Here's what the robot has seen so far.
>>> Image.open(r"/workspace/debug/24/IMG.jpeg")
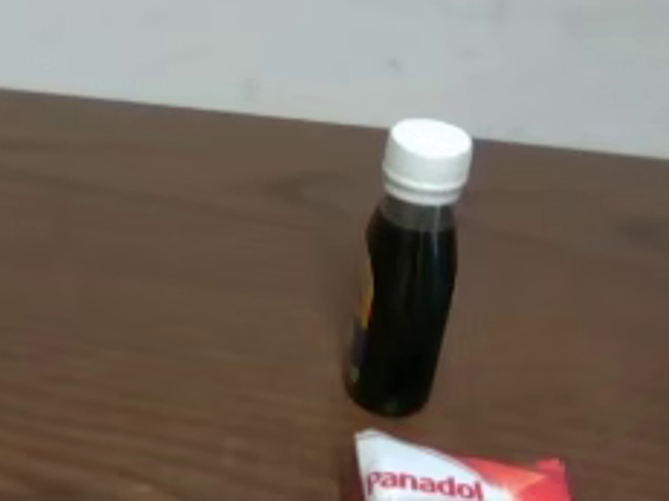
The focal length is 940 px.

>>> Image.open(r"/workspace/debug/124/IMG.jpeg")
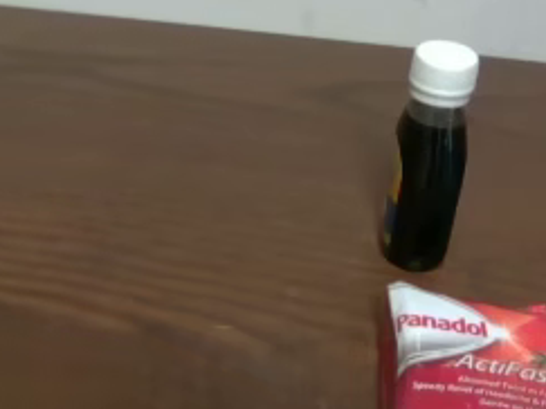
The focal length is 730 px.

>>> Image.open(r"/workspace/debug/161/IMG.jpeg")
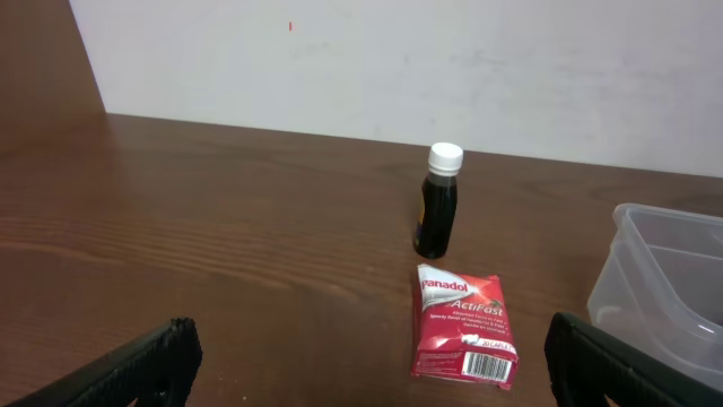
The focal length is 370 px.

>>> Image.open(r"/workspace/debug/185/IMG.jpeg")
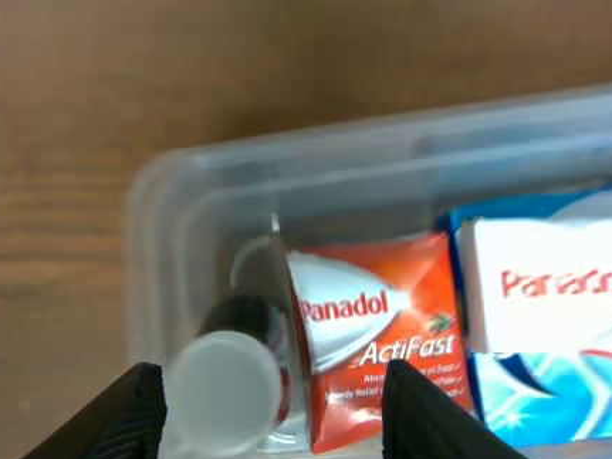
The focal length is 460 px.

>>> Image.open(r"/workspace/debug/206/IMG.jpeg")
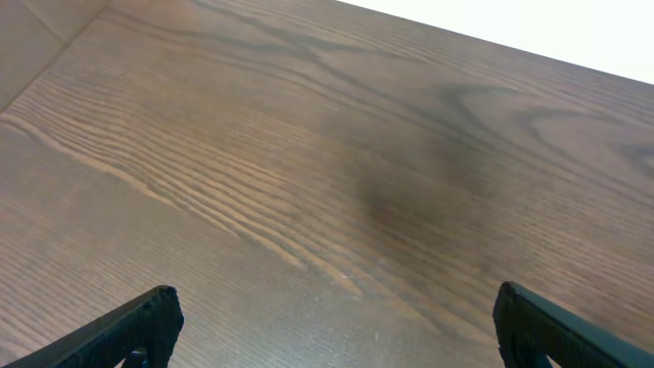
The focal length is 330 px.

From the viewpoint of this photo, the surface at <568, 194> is 33.2 centimeters away.
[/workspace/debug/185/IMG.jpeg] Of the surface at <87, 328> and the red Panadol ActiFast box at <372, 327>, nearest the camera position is the red Panadol ActiFast box at <372, 327>.
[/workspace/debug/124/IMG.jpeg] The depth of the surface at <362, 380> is 31.5 centimeters.
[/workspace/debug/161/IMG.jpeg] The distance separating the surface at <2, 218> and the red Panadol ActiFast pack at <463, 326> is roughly 48.6 centimeters.
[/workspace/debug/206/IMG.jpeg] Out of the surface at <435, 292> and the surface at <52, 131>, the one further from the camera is the surface at <52, 131>.
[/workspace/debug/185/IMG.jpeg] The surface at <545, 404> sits 20.2 centimeters from the camera.
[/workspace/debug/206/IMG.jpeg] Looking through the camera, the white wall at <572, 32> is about 35.9 centimeters away.
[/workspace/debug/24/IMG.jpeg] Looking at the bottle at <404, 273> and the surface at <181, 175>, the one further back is the surface at <181, 175>.
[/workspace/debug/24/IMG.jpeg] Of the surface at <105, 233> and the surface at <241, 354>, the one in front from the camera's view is the surface at <241, 354>.
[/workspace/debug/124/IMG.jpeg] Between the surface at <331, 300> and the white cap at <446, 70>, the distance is 12.1 centimeters.
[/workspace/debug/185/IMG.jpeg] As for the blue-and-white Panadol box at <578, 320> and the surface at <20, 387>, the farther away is the surface at <20, 387>.
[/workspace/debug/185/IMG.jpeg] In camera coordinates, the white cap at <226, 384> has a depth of 11.3 centimeters.
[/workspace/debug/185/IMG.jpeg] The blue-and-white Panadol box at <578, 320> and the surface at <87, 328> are 21.9 centimeters apart.
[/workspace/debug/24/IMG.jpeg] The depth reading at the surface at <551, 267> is 48.7 centimeters.
